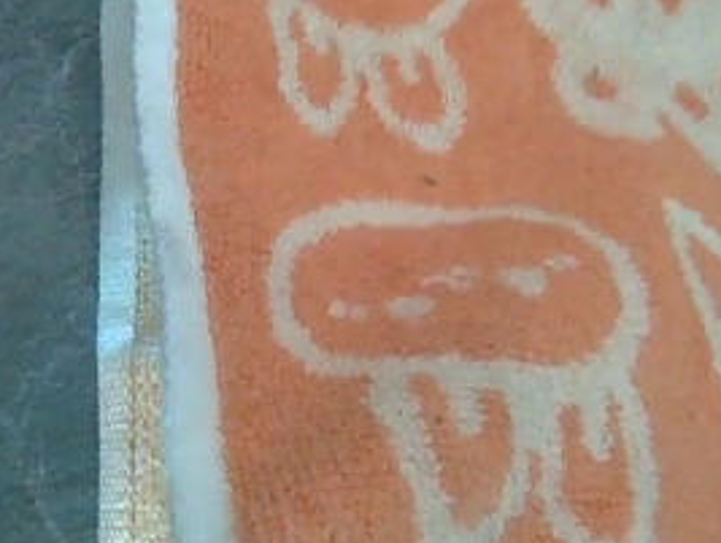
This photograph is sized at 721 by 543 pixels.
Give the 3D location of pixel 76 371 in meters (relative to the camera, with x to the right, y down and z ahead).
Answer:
(-0.048, 0.017, 0.175)

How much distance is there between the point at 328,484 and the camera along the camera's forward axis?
124 millimetres

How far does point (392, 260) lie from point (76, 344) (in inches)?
2.25

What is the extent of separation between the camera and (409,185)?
16.7 cm

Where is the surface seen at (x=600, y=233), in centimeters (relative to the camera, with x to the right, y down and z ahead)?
(3.8, -0.6, 17.7)

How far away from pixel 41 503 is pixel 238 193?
0.065 meters

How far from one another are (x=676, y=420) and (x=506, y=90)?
0.060 m

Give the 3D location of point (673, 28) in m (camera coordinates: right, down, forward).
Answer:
(0.055, -0.043, 0.199)

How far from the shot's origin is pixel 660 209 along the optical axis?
0.185m

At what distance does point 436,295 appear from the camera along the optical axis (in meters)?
0.156

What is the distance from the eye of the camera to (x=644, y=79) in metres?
0.194

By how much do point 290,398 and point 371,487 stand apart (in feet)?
0.048

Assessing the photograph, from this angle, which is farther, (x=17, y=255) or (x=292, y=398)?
(x=17, y=255)

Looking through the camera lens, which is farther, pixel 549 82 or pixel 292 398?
pixel 549 82

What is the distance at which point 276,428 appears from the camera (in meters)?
0.126

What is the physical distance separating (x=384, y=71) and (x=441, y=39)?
0.013m

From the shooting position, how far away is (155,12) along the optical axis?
0.159 m

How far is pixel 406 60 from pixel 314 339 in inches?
2.28

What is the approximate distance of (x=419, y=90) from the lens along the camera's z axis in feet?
0.577

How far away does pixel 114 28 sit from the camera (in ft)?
0.585
